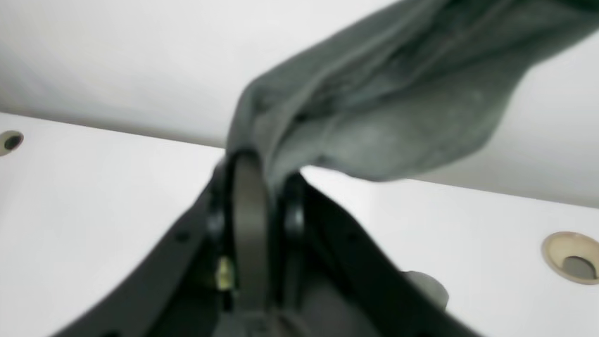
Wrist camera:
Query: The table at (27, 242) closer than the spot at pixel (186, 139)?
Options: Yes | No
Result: Yes
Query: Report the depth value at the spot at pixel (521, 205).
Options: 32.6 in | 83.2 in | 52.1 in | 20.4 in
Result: 20.4 in
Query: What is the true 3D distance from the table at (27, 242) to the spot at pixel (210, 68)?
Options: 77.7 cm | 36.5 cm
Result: 36.5 cm
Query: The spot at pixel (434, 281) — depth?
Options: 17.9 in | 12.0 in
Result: 17.9 in
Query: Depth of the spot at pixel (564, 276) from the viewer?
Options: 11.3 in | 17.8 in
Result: 17.8 in
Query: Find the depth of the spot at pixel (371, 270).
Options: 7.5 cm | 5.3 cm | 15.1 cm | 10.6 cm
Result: 7.5 cm
